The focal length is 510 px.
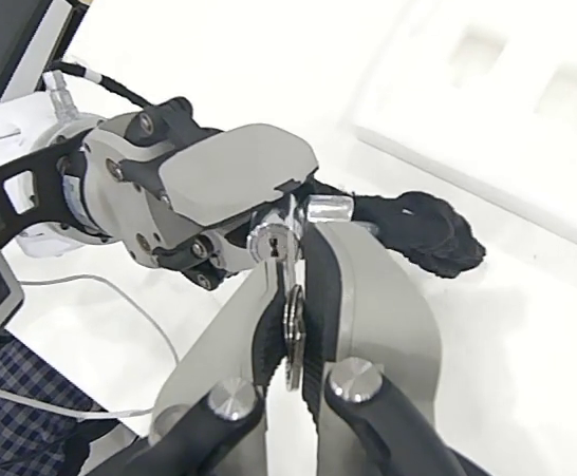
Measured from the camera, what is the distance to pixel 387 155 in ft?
1.580

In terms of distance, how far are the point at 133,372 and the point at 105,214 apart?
1.048 ft

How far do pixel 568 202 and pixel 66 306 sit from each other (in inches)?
20.62

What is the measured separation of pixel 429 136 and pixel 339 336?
1.229 ft

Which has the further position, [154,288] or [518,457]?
[154,288]

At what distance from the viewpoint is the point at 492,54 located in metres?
0.435

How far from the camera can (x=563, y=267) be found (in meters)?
0.410

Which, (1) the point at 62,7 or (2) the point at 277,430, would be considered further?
(1) the point at 62,7

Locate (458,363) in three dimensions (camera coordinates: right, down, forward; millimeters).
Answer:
(146, 109, 425)

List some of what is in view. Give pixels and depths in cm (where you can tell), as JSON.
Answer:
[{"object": "black cable", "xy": [432, 230]}, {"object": "keyhole", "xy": [273, 243]}, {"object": "white foam tray", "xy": [411, 70], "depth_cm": 45.6}]

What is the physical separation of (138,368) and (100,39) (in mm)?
401

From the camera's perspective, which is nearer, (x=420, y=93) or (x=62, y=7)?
(x=420, y=93)

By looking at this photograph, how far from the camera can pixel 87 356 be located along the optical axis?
0.556 meters

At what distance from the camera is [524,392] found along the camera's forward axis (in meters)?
0.402

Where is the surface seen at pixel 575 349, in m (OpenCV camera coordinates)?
(0.235, 0.092, 0.395)

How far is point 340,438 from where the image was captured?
83 millimetres

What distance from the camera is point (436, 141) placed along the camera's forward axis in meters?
0.434

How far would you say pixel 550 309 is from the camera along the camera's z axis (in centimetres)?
40.7
